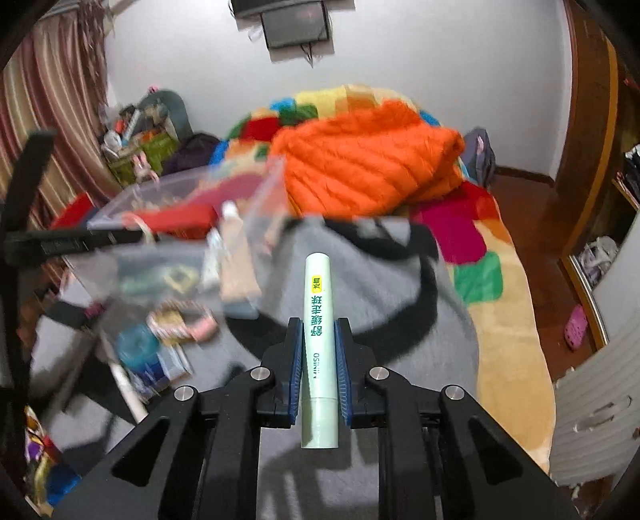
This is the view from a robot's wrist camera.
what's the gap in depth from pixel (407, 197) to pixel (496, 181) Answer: 1022 mm
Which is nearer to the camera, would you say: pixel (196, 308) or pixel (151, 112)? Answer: pixel (196, 308)
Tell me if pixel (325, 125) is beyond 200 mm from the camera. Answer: yes
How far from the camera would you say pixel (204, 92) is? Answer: 1366 mm
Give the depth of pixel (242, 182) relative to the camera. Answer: 275 mm
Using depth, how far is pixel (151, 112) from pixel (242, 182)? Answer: 1888 mm
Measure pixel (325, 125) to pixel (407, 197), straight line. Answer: 277 mm
